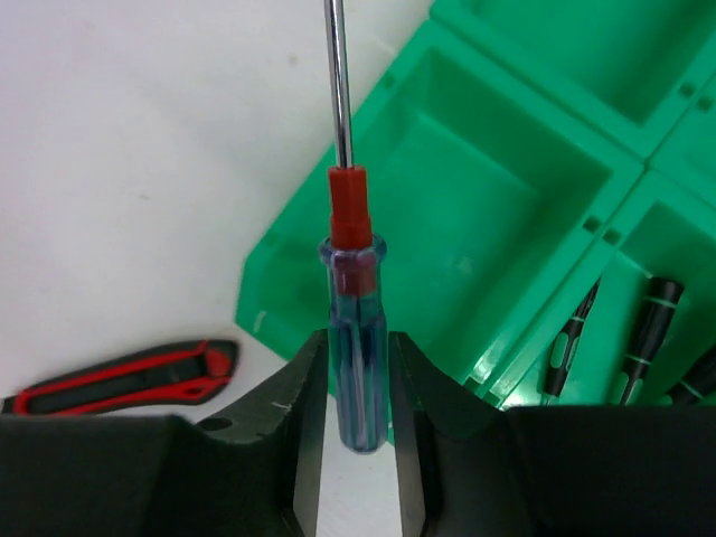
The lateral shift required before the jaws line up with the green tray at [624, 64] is 16.2cm right.
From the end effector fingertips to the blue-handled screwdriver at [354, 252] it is 3.4cm.
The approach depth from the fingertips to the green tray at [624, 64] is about 18.7cm.
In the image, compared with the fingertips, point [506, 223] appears higher.
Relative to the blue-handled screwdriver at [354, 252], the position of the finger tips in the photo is lower.
